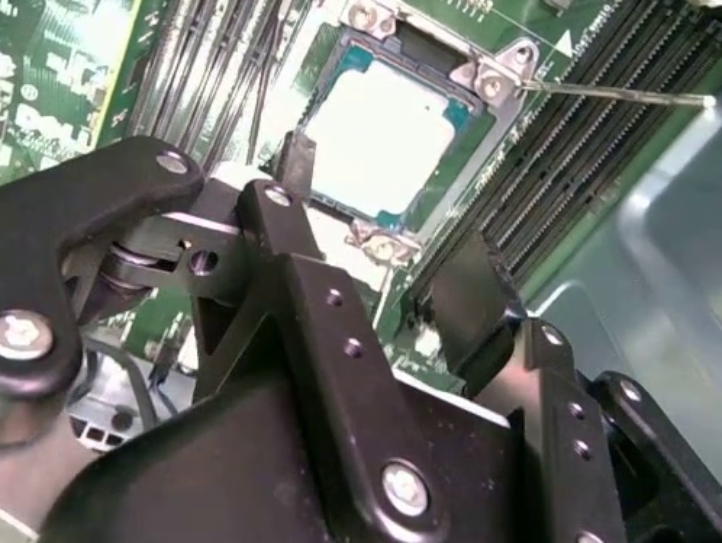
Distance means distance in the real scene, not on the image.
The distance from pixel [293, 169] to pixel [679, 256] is 12.8 cm.
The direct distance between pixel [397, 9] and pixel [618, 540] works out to 14.9 cm.
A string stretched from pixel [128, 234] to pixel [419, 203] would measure 13.2 cm.
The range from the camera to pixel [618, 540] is 7.5 cm.
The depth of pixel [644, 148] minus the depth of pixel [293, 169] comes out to 7.0 cm.
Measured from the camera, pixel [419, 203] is 21.1 cm away.
